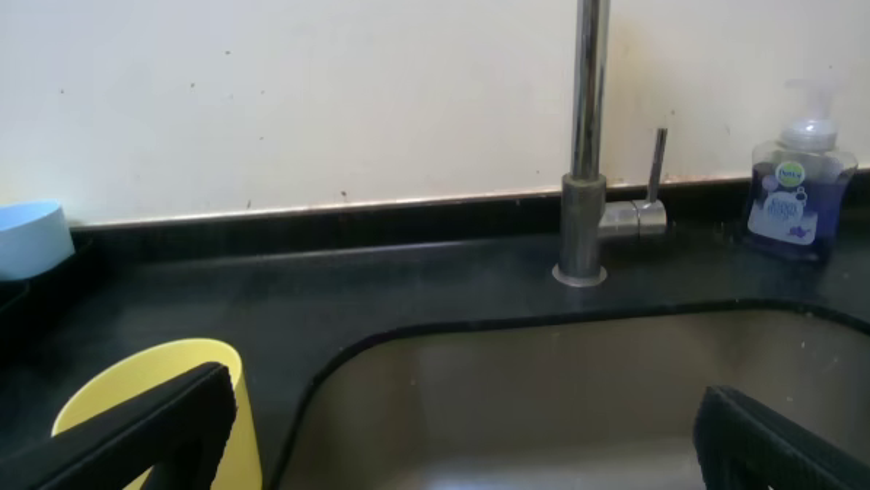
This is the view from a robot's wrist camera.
Input: Sliding a ruler held flat across the picture from its bottom edge upward, which of the faucet at x=593, y=220 or the yellow cup at x=161, y=363 does the ruler reach first?
Output: the yellow cup
Input: Which way could the yellow cup at x=161, y=363 slide in the image and risk hitting the faucet at x=593, y=220, right or left?
Output: right
Input: Using the usual image convention with the origin at the top-left corner, which has a smaller row index: the yellow cup at x=161, y=363 or the faucet at x=593, y=220?
Output: the faucet
Input: I want a half-size crop that excludes the yellow cup at x=161, y=363. Which half do I discard, left or right?
Output: left
